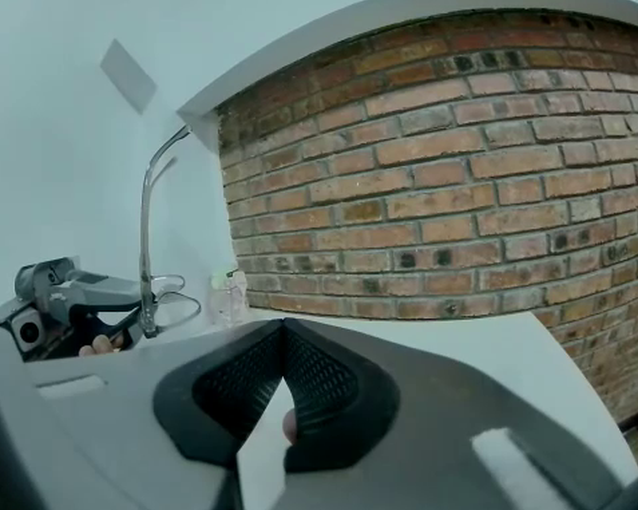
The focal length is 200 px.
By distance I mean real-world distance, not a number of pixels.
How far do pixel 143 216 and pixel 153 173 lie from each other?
0.126m

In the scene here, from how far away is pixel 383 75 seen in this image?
1.175 feet

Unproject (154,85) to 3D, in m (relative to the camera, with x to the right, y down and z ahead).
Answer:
(-0.499, -0.515, 0.360)

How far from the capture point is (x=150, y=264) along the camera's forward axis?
428 millimetres

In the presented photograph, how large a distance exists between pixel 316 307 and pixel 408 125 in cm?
50.3

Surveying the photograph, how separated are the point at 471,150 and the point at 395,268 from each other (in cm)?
30.4

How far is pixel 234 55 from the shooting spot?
30.8 cm

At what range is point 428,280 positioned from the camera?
0.439m

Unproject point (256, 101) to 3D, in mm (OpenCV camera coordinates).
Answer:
(-181, -465, 483)

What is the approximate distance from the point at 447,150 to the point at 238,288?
0.559 metres

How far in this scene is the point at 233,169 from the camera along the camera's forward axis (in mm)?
569

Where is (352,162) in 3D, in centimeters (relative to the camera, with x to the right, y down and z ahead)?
(8.2, -21.1, 43.9)

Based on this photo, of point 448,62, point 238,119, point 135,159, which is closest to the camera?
point 448,62

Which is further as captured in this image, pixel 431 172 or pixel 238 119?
pixel 238 119

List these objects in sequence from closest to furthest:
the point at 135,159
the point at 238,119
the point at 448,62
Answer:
the point at 448,62 → the point at 135,159 → the point at 238,119

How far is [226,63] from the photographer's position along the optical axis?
322 millimetres

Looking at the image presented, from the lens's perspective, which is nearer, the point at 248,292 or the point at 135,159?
the point at 135,159

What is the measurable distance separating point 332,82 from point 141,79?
1.934 ft

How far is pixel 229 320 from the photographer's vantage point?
0.527m

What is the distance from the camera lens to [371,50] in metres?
0.344

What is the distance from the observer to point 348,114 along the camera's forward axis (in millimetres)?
412

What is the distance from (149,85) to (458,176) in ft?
2.904

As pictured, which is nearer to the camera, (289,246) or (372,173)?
(372,173)
